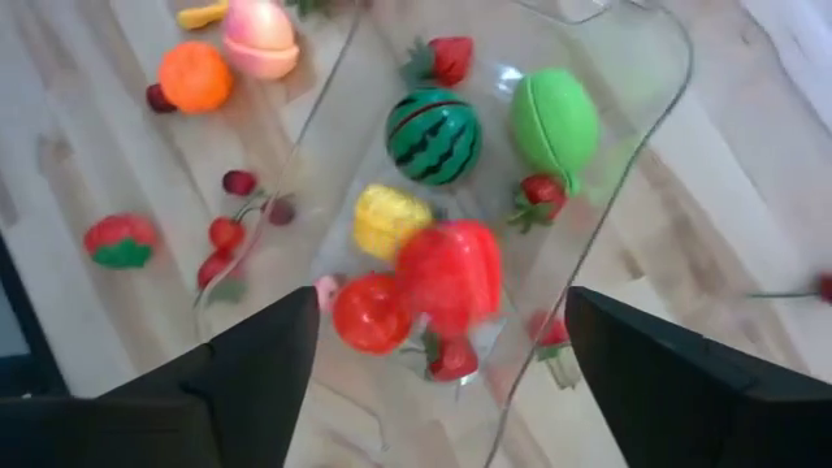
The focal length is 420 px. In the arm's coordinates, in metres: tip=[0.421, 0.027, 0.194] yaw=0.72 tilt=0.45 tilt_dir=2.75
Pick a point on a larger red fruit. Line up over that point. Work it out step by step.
Larger red fruit: at (449, 274)
Where the gripper would land: (484, 273)
Error right in the picture ≈ -0.021 m
Error up in the picture ≈ -0.001 m
Picture right, in the arm's axes = (cos(yaw), sin(yaw)) = (cos(0.72), sin(0.72)) = (0.752, 0.659)
Picture up, in the arm's axes = (-sin(yaw), cos(yaw)) = (-0.659, 0.752)
Move = error right × picture right + error up × picture up = -0.021 × (0.752, 0.659) + (-0.001) × (-0.659, 0.752) = (-0.015, -0.015) m
Goal = tip + move = (0.421, 0.027) + (-0.015, -0.015) = (0.406, 0.012) m
Distance to move = √((-0.015)² + (-0.015)²) = 0.021 m
Lined up before the move (within 0.02 m)? 0.021 ≥ 0.02, so no
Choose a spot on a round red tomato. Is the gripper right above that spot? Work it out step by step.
Round red tomato: at (371, 312)
Where the gripper would land: (484, 273)
Error right in the picture ≈ -0.073 m
Error up in the picture ≈ -0.027 m
Picture right, in the arm's axes = (cos(yaw), sin(yaw)) = (cos(0.72), sin(0.72)) = (0.752, 0.659)
Picture up, in the arm's axes = (-sin(yaw), cos(yaw)) = (-0.659, 0.752)
Move = error right × picture right + error up × picture up = -0.073 × (0.752, 0.659) + (-0.027) × (-0.659, 0.752) = (-0.037, -0.068) m
Goal = tip + move = (0.421, 0.027) + (-0.037, -0.068) = (0.384, -0.041) m
Distance to move = √((-0.037)² + (-0.068)²) = 0.077 m
Lined up (within 0.02 m)? 0.077 ≥ 0.02, so no
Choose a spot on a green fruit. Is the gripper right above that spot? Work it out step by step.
Green fruit: at (555, 124)
Where the gripper would land: (484, 273)
Error right in the picture ≈ 0.042 m
Error up in the picture ≈ 0.091 m
Picture right, in the arm's axes = (cos(yaw), sin(yaw)) = (cos(0.72), sin(0.72)) = (0.752, 0.659)
Picture up, in the arm's axes = (-sin(yaw), cos(yaw)) = (-0.659, 0.752)
Move = error right × picture right + error up × picture up = 0.042 × (0.752, 0.659) + 0.091 × (-0.659, 0.752) = (-0.028, 0.096) m
Goal = tip + move = (0.421, 0.027) + (-0.028, 0.096) = (0.393, 0.123) m
Distance to move = √((-0.028)² + 0.096²) = 0.100 m
Lined up (within 0.02 m)? 0.100 ≥ 0.02, so no
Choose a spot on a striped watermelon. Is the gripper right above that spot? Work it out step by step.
Striped watermelon: at (432, 135)
Where the gripper would land: (484, 273)
Error right in the picture ≈ -0.031 m
Error up in the picture ≈ 0.083 m
Picture right, in the arm's axes = (cos(yaw), sin(yaw)) = (cos(0.72), sin(0.72)) = (0.752, 0.659)
Picture up, in the arm's axes = (-sin(yaw), cos(yaw)) = (-0.659, 0.752)
Move = error right × picture right + error up × picture up = -0.031 × (0.752, 0.659) + 0.083 × (-0.659, 0.752) = (-0.078, 0.042) m
Goal = tip + move = (0.421, 0.027) + (-0.078, 0.042) = (0.343, 0.069) m
Distance to move = √((-0.078)² + 0.042²) = 0.089 m
Lined up (within 0.02 m)? 0.089 ≥ 0.02, so no
